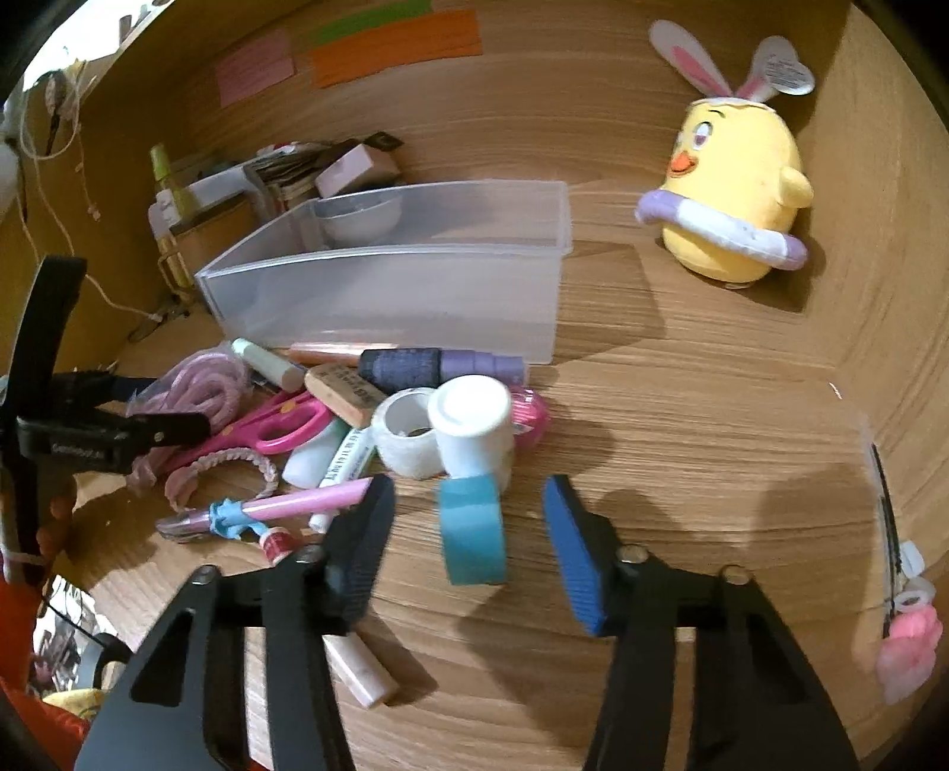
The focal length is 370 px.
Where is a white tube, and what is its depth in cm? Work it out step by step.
Pixel: (469, 413)
Edges: (435, 435), (512, 431)
Span in the image = sqrt((512 - 435)^2 + (435 - 431)^2) = 77 px
True span ≈ 2.6 cm
Depth = focal length * true span / span in the image = 370 * 2.6 / 77 = 12.5 cm
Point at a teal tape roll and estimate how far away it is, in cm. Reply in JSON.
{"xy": [469, 509], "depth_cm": 10.7}
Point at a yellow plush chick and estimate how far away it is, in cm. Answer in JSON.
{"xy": [736, 162], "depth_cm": 17.4}
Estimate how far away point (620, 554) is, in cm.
7.5
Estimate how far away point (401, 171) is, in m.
0.38
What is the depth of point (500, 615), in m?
0.11
